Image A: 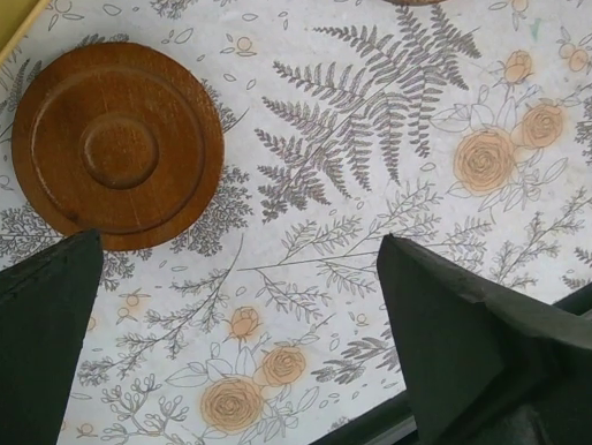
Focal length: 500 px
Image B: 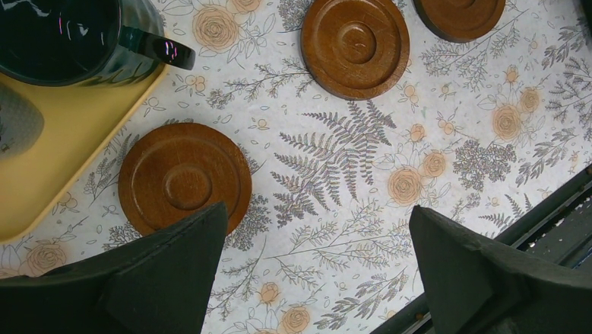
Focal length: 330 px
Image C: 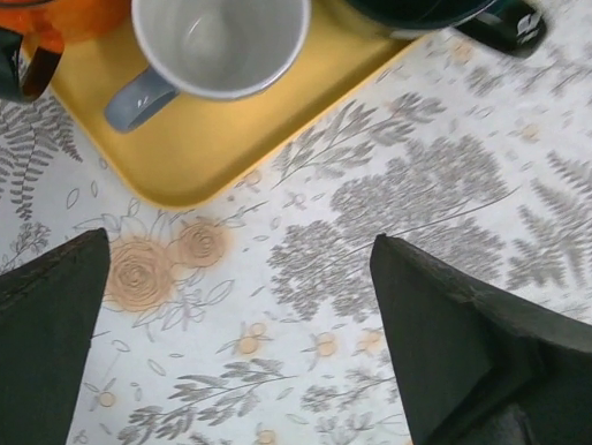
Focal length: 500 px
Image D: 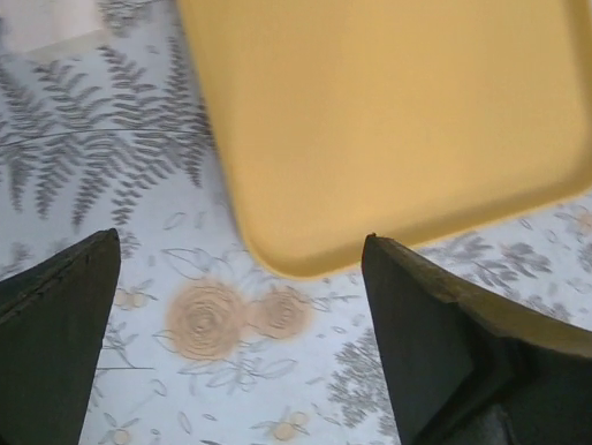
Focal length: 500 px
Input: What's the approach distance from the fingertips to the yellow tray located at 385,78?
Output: 13.8 centimetres.
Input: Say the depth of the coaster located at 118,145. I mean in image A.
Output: 26.2 centimetres.
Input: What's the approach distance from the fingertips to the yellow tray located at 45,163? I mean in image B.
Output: 9.3 centimetres.
